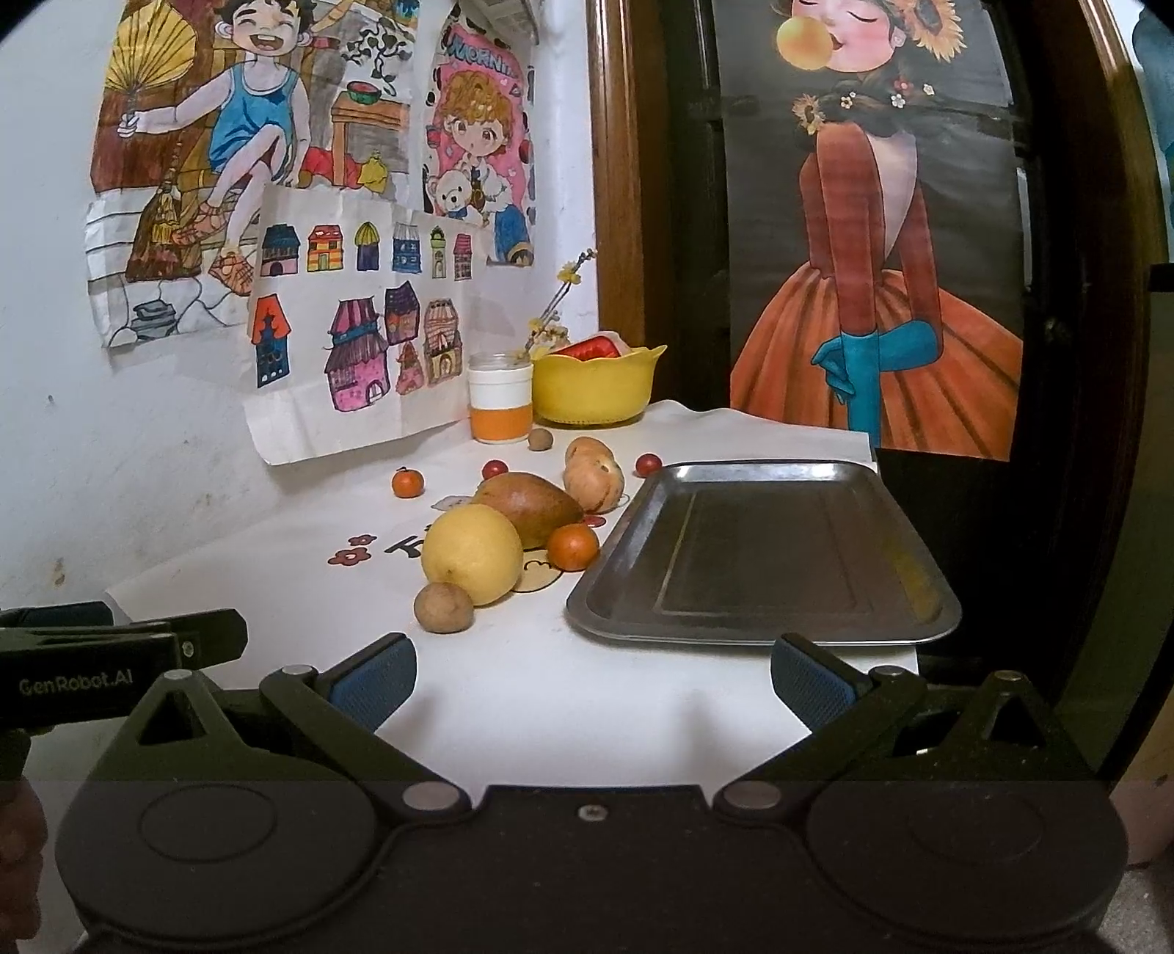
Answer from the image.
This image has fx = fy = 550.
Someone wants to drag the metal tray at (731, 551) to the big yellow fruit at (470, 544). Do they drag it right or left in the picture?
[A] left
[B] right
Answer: A
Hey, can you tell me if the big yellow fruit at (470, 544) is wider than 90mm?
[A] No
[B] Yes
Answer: A
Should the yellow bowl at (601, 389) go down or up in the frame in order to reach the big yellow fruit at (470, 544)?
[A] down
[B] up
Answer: A
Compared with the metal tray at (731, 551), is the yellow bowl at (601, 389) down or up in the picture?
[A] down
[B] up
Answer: B
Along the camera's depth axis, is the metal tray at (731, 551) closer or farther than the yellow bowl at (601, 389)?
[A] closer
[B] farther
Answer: A
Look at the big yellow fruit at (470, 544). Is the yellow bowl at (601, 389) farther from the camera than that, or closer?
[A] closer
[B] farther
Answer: B
